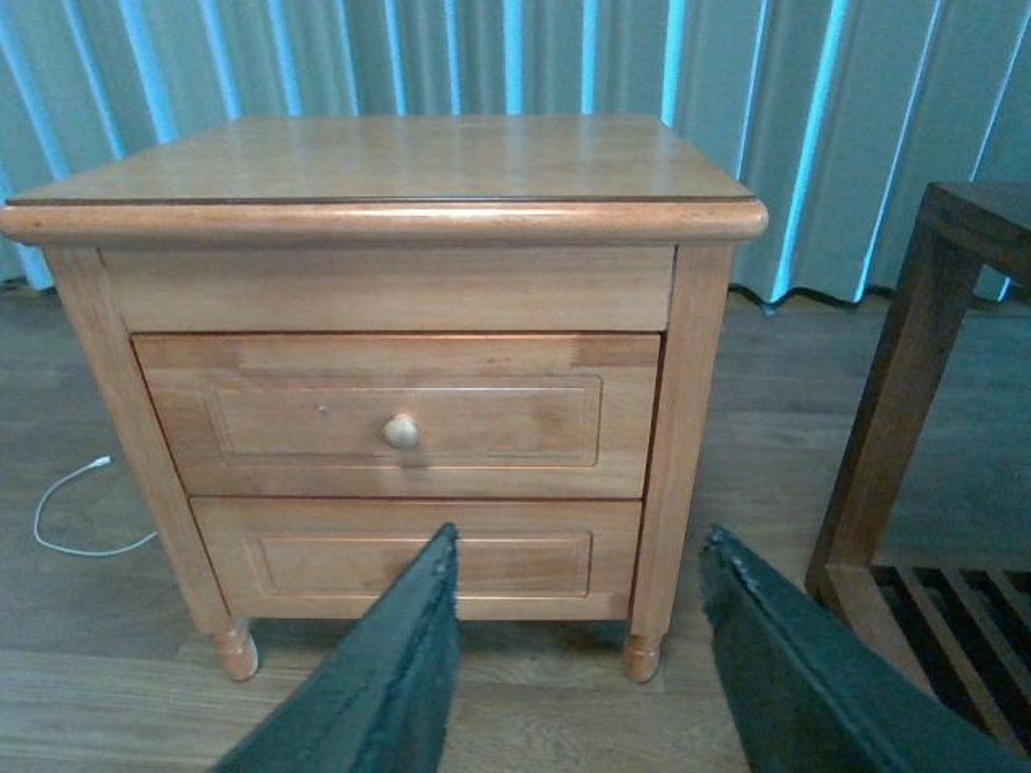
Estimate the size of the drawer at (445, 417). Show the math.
Real span ~ 37.7 cm
Endpoints: (158, 417), (650, 417)
Apparent span = 650 - 158 = 492 px
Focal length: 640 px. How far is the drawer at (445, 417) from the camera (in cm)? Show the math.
Distance from the camera = focal length * real span / apparent span = 640 * 37.7 / 492 = 49.0 cm
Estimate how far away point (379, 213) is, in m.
0.397
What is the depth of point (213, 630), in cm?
62.5
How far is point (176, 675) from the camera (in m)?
0.689
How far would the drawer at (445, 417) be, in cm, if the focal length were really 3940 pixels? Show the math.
Distance from the camera = focal length * real span / apparent span = 3940 * 37.7 / 492 = 301.9 cm
